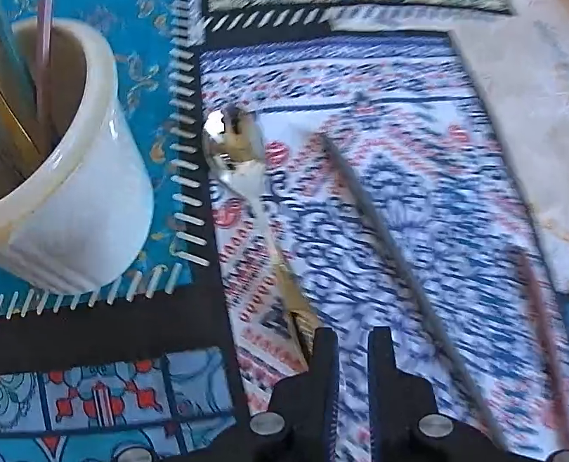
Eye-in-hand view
If I'm looking through this camera, how far away is the grey chopstick at (393, 259)? In centimeters, please.
=> 20.4 centimeters
If I'm looking through this camera, how far away is the spoon at (235, 147)? In centimeters, please.
=> 20.4 centimeters
If I'm looking through this camera, how far away is the spot at (437, 80)? In centimeters, please.
=> 24.9 centimeters
If I'm looking through this camera, how far away is the white ceramic crock at (28, 196)? In centimeters, please.
=> 11.0 centimeters
If I'm looking through this camera, how far away is the spot at (188, 362)? In centimeters, please.
=> 18.2 centimeters
If I'm looking through this camera, how far away is the spot at (162, 181)? In centimeters, please.
=> 21.4 centimeters
the depth at the spot at (369, 229)? In centimeters, please.
=> 20.9 centimeters
In this picture, how far from the camera is the spot at (416, 410)? In centimeters, please.
=> 8.1 centimeters
